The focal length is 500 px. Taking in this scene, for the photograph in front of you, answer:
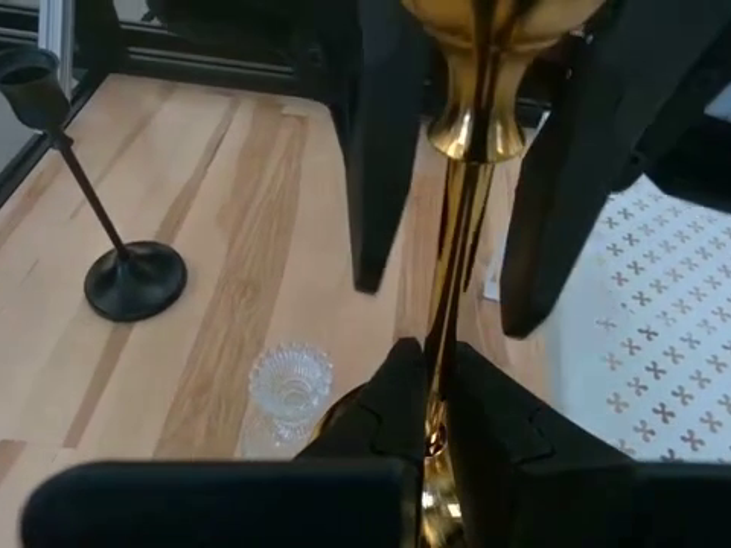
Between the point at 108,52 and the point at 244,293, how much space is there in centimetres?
33.2

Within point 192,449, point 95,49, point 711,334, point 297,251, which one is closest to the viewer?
point 711,334

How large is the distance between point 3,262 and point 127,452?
0.611 feet

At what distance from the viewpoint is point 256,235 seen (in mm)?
403

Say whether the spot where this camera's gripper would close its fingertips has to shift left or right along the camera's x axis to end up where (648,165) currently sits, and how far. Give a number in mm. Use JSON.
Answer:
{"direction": "right", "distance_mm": 44}

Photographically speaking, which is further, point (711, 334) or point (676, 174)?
point (711, 334)

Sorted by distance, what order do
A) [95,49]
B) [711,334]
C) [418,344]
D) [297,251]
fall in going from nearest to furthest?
1. [418,344]
2. [711,334]
3. [297,251]
4. [95,49]

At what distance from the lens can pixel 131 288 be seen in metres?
0.35

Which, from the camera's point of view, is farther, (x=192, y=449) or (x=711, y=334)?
(x=192, y=449)

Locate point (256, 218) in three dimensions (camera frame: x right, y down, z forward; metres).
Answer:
(-0.090, -0.046, 0.415)

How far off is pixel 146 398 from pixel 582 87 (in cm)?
31.2

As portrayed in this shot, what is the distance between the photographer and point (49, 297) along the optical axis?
0.36 meters

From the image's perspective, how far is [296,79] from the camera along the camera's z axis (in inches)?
20.37

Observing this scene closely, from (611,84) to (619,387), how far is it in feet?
0.38

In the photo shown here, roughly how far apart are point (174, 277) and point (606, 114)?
13.19 inches

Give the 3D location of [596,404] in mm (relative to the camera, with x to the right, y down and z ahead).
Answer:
(75, 42, 156)

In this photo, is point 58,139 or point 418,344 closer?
point 418,344

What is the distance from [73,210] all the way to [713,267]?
1.433ft

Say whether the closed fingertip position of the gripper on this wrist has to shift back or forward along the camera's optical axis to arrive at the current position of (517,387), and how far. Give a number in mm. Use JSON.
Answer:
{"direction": "back", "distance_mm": 30}

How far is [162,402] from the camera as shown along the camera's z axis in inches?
12.35

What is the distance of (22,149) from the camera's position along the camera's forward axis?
0.45 meters

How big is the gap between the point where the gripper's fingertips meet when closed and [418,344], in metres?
0.01

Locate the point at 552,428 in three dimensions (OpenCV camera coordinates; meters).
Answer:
(0.025, 0.021, 0.064)

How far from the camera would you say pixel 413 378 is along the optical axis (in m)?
0.08

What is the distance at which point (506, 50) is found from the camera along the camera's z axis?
0.223 ft

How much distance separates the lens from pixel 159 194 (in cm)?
42.6

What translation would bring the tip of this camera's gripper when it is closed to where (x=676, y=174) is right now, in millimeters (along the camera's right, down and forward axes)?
(65, -46, 17)
